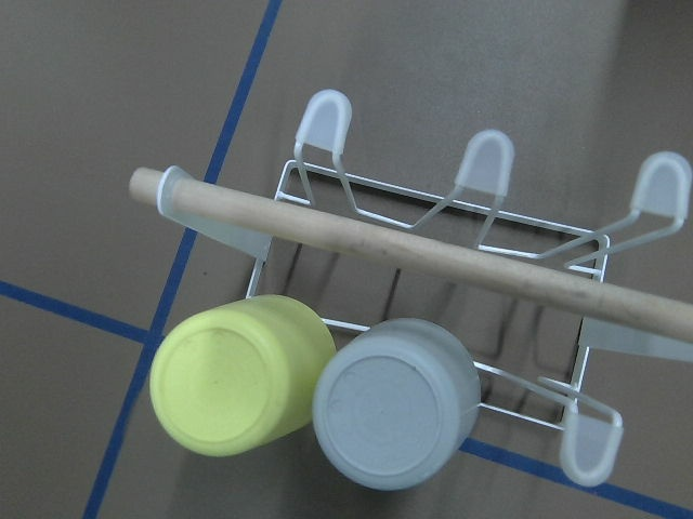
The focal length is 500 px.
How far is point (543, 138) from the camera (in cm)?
35.8
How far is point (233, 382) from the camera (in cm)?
19.2
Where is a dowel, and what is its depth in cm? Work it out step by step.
Location: (641, 310)
Endpoints: (431, 273), (439, 241)
Apparent span = √((439 − 431)² + (273 − 241)²) = 33 px
Actual span ≈ 1.2 cm
Distance = focal length × actual span / apparent span = 500 × 1.2 / 33 = 18.2 cm
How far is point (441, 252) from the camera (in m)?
0.179
